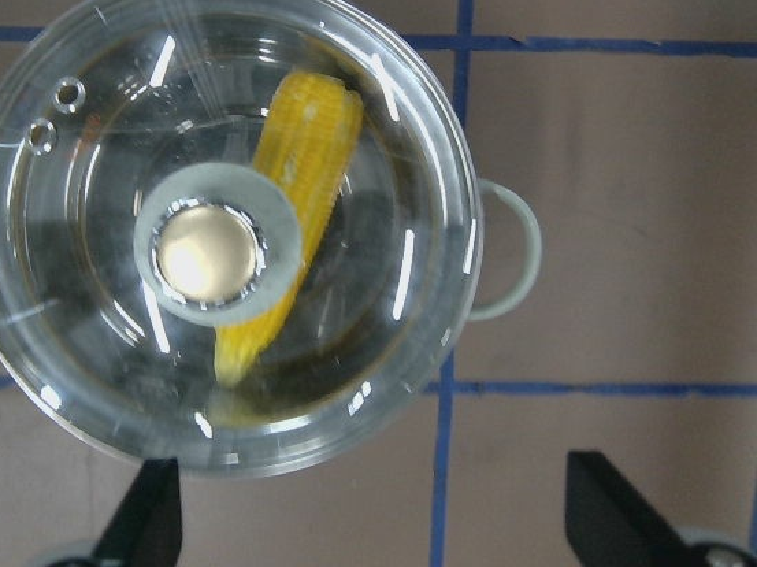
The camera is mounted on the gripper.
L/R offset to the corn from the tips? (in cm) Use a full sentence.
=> The horizontal offset in the image from the tool tip to the corn is 2.0 cm to the left.
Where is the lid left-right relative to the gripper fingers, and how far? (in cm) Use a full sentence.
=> The TCP must translate sideways to align with the lid, by 5.3 cm to the left.
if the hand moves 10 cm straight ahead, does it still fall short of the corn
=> yes
